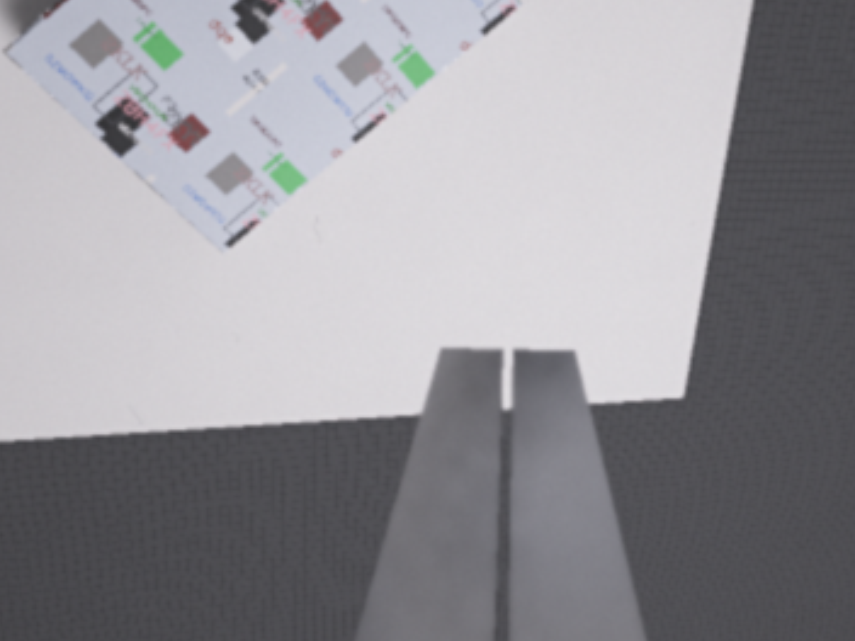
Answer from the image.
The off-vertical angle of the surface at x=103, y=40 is 90°.
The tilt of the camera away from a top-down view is 30°.
